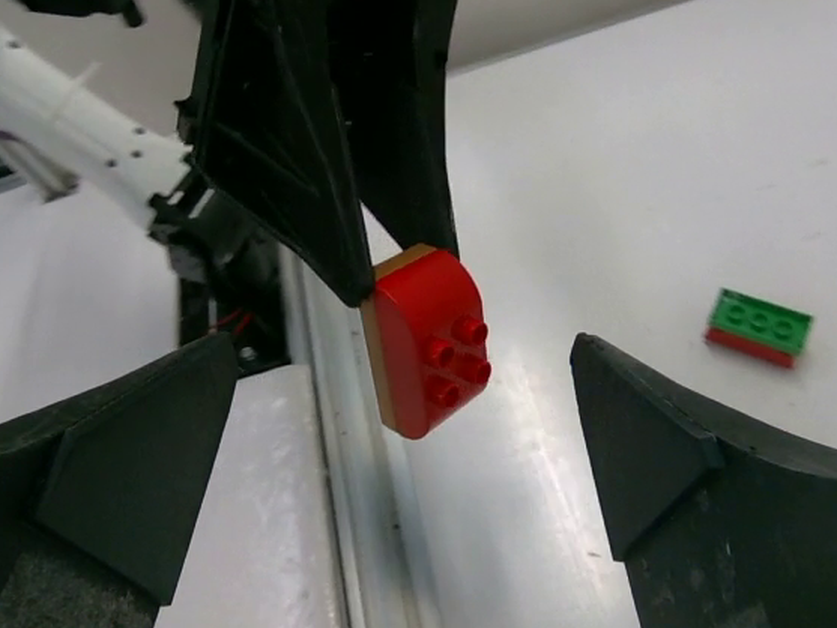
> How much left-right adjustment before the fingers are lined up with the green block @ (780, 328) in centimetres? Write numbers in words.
Twenty-six centimetres right.
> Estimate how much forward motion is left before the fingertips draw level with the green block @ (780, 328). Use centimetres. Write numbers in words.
Sixteen centimetres.
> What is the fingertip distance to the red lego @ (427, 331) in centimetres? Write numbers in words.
Four centimetres.
